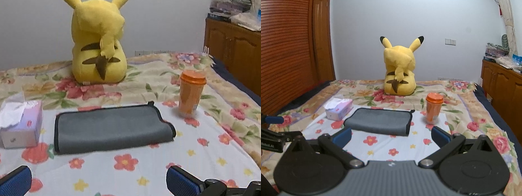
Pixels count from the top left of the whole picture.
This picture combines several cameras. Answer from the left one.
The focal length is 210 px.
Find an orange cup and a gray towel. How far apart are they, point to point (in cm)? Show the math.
Orange cup: pixel (191, 94), depth ≈ 56.4 cm
Gray towel: pixel (113, 128), depth ≈ 54.4 cm
Gap across the image ≈ 25.0 cm
Depth gap = 56.4 − 54.4 = 2.0 cm
Distance = √(gap across the image² + depth gap²) = √(25.0² + 2.0²) = 25.1 cm
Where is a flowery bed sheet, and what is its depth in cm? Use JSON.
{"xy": [127, 178], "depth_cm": 41.4}
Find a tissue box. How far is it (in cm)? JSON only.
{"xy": [21, 125], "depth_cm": 47.6}
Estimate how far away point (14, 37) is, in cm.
161.7
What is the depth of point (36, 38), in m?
1.658
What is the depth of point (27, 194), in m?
0.372
